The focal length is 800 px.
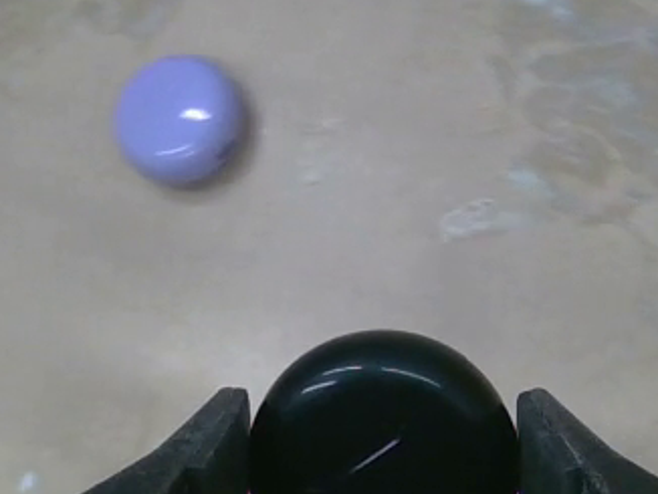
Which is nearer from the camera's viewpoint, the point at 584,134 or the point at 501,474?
the point at 501,474

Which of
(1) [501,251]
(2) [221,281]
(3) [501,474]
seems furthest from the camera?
(2) [221,281]

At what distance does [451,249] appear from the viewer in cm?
28.0

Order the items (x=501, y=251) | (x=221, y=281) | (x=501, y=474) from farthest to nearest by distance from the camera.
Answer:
(x=221, y=281) → (x=501, y=251) → (x=501, y=474)

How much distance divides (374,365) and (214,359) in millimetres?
169

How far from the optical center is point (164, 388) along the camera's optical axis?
0.971 ft

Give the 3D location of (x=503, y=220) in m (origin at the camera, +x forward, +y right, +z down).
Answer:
(0.277, 0.061, -0.009)

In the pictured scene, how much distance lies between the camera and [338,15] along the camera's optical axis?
12.57 inches

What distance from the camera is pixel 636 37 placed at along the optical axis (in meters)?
0.282

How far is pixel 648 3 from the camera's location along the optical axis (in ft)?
0.933

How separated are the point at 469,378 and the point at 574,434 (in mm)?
24

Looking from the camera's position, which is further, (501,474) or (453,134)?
(453,134)

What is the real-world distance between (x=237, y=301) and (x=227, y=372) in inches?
1.04

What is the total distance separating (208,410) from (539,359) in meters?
0.160

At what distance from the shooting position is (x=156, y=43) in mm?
339

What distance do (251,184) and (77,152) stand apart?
0.079 m

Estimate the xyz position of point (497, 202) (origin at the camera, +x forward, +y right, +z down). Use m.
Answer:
(0.280, 0.060, -0.015)

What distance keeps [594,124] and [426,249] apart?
7.4 cm

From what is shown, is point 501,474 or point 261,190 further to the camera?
point 261,190

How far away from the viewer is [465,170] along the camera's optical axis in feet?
0.939

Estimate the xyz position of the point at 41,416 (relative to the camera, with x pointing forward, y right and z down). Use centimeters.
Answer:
(30.7, -11.0, 6.5)

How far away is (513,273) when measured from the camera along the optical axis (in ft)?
0.889

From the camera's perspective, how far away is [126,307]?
310 millimetres
